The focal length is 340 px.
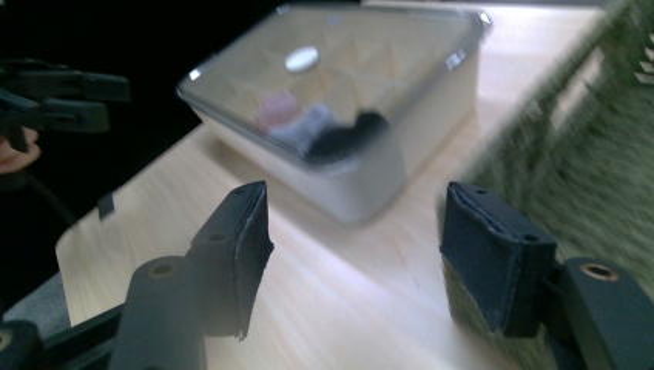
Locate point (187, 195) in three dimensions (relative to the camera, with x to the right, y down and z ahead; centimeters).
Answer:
(-16.0, 1.3, 38.5)

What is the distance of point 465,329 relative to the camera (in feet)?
0.669

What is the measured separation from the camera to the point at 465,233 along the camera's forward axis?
0.290 ft

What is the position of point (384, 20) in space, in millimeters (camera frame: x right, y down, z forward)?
(61, -172, 351)

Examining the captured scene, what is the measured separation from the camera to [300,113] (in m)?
0.339

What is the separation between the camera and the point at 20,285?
1171mm

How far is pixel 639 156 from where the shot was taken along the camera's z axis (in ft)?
0.762

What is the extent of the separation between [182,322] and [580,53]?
199 mm

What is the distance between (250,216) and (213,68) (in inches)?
15.38

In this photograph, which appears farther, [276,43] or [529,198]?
[276,43]

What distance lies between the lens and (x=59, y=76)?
0.306 m

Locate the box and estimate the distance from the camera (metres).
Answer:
(347, 93), 0.352 metres

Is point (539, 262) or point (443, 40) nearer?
point (539, 262)

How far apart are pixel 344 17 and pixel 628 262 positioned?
13.67 inches

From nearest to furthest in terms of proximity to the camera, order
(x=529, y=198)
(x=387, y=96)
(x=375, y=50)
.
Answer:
1. (x=529, y=198)
2. (x=387, y=96)
3. (x=375, y=50)

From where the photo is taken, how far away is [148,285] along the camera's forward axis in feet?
0.207

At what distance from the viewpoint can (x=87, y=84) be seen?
320 millimetres

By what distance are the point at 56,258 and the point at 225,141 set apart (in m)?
1.202
